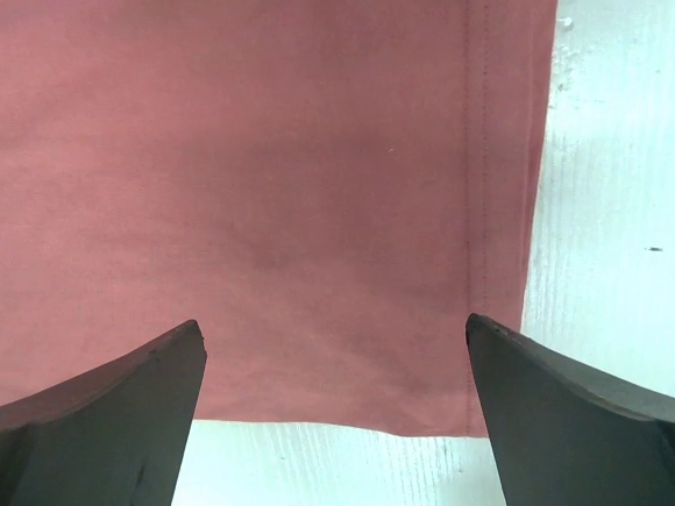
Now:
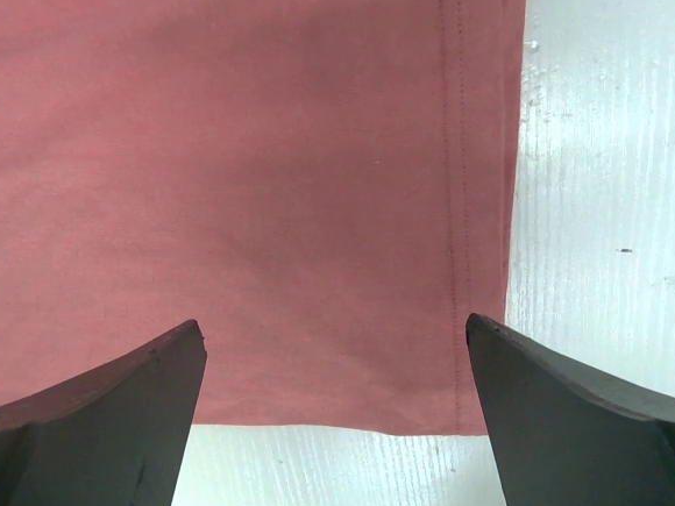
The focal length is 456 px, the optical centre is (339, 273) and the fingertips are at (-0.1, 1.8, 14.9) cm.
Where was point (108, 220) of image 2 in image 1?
[102, 207]
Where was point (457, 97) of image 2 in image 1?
[480, 80]
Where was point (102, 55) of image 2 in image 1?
[93, 27]
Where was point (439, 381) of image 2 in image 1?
[450, 382]
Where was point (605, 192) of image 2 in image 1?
[637, 186]
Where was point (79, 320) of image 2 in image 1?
[73, 311]
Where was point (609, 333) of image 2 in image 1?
[631, 336]
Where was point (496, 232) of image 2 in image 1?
[516, 227]
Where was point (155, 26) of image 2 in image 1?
out of view
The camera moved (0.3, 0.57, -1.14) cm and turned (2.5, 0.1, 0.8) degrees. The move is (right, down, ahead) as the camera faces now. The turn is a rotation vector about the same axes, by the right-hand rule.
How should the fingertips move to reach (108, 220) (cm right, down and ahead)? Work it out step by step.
Match in image 1: (102, 207)
Lens distortion: small
Corrected for the turn = (102, 207) rotated by (-2.5, -0.1, -0.8) degrees = (101, 230)
Shift in y = 230 - 220 = 10 px
Pixels from centre = 230 - 273 = -43 px
Depth = (focal length · move down - pixels from centre · move ahead) / shift = (456 · 0.57 - (-43) · (-1.14)) / 10 = (259.92 - 49.02) / 10 = 210.9 / 10 = 21.1 cm
Right of the camera = (x - centre x) · depth / focal length = (108 - 339) · 21.1 / 456 = -10.7 cm
Down from the camera = (y - centre y) · depth / focal length = (220 - 273) · 21.1 / 456 = -2.5 cm
From the fingertips = (right, down, depth) - fingertips = (-10.7, -2.5, 21.1) - (-0.1, 1.8, 14.9) = (-10.6, -4.3, 6.2) cm
Between the fingers? no
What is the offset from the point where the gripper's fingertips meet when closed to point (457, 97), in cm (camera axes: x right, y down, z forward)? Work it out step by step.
Match in image 1: (480, 80)
Lens distortion: small
Corrected for the turn = (480, 80) rotated by (-2.5, -0.1, -0.8) degrees = (474, 101)
Shift in x = 474 - 457 = 17 px
Pixels from centre = 474 - 339 = 135 px
Depth = (focal length · move right - pixels from centre · move ahead) / shift = (456 · 0.3 - 135 · (-1.14)) / 17 = (136.8 - (-153.9)) / 17 = 290.7 / 17 = 17.1 cm
Right of the camera = (x - centre x) · depth / focal length = (457 - 339) · 17.1 / 456 = 4.4 cm
Down from the camera = (y - centre y) · depth / focal length = (97 - 273) · 17.1 / 456 = -6.6 cm
From the fingertips = (right, down, depth) - fingertips = (4.4, -6.6, 17.1) - (-0.1, 1.8, 14.9) = (4.5, -8.4, 2.2) cm
Between the fingers? no
